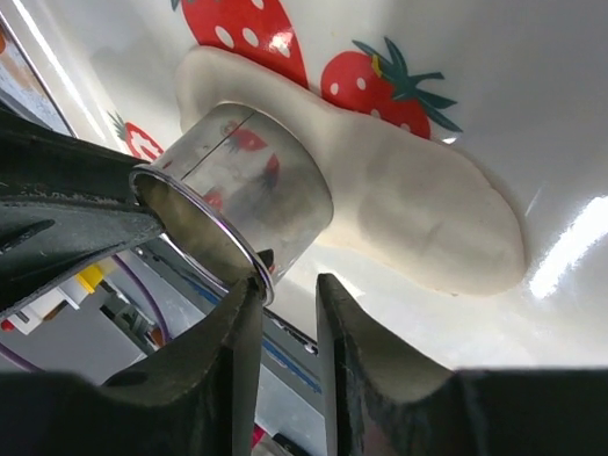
closer to camera (pixel x=250, y=42 vs pixel x=471, y=179): Pixel x=471, y=179
closest to lens, pixel x=382, y=188 or pixel x=347, y=371: Pixel x=347, y=371
greater camera distance (pixel x=565, y=165, pixel x=406, y=288): Pixel x=406, y=288
pixel x=388, y=299 distance to camera: 18.9cm
distance pixel x=388, y=299 to pixel x=406, y=288: 1.7cm
distance from pixel x=347, y=371 to pixel x=565, y=165: 5.9cm
